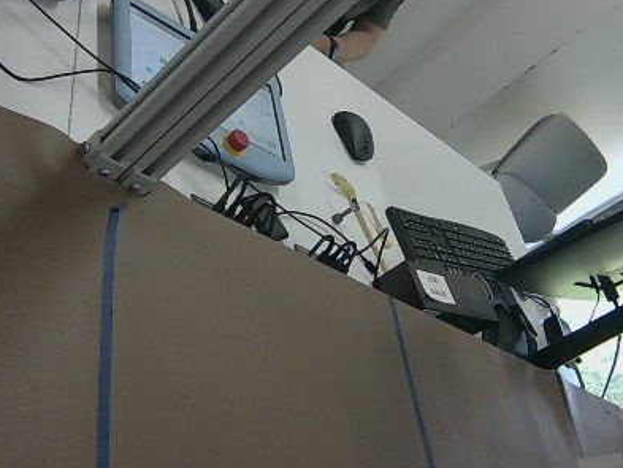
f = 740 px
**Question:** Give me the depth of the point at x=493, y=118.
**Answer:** about 250.0 cm

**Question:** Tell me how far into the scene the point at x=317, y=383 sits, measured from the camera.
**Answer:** about 71.6 cm

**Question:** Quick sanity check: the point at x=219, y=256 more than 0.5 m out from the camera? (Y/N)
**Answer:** Y

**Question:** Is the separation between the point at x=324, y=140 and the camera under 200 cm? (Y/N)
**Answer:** Y

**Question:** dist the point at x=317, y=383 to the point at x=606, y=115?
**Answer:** about 220.5 cm

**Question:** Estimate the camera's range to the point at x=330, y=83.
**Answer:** about 141.8 cm

